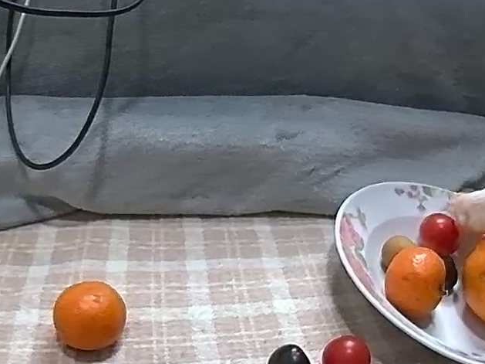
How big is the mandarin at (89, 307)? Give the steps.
Real size ≈ 3.5 cm
Edges: (89, 280), (89, 352)
Apparent size = 352 − 280 = 72 px
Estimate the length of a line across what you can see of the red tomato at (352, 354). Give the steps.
Real size ≈ 2.5 cm
Edges: (321, 355), (371, 354)
Apparent size = √((371 − 321)² + (355 − 354)²) = 50 px
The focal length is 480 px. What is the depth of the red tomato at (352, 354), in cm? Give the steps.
Depth = focal length × real size ÷ apparent size = 480 × 2.5 ÷ 50 = 24.0 cm
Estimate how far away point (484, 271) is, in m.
0.254
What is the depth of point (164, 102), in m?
0.301
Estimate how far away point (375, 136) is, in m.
0.349
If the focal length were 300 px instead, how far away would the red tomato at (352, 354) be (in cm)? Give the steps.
Depth = focal length × real size ÷ apparent size = 300 × 2.5 ÷ 50 = 15.0 cm
